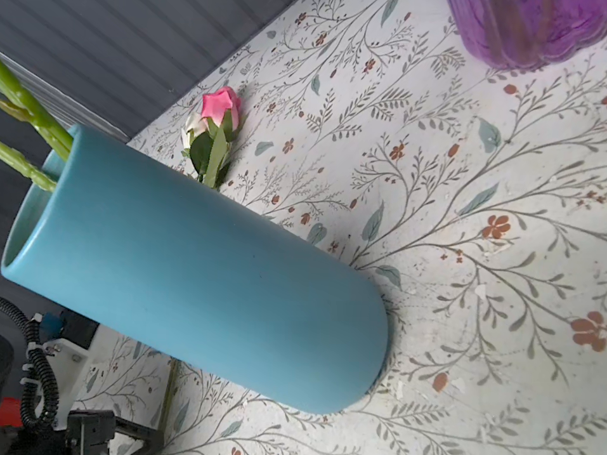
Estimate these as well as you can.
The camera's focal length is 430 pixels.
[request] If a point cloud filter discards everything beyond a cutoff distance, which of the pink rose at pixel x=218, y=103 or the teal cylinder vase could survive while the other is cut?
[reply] the teal cylinder vase
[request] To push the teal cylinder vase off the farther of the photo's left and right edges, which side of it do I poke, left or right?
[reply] left
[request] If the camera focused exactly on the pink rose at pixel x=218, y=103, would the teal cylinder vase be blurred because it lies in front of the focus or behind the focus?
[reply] in front of the focus
